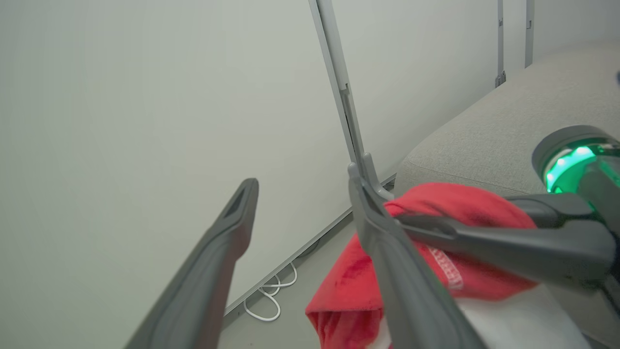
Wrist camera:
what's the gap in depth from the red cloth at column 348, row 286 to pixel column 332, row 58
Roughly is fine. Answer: 60 cm.
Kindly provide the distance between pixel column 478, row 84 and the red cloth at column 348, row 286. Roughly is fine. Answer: 148 cm.
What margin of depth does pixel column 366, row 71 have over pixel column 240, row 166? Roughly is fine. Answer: 17 cm.
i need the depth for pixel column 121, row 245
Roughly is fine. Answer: 50 cm.
